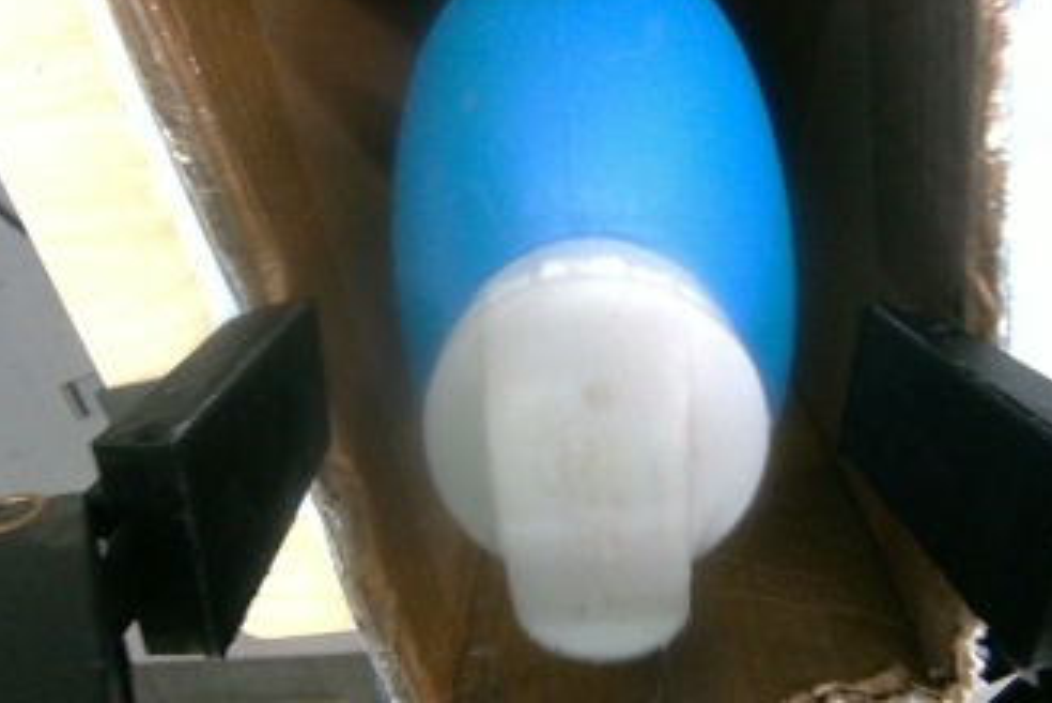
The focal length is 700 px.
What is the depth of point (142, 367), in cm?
32.0
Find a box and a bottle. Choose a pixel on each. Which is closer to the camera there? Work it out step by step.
Box: at (274, 20), depth ≈ 11.4 cm
Bottle: at (594, 264), depth ≈ 6.3 cm
Compare the depths: 6.3 < 11.4
Closer: bottle
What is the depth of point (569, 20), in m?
0.072
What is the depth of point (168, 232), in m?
0.290
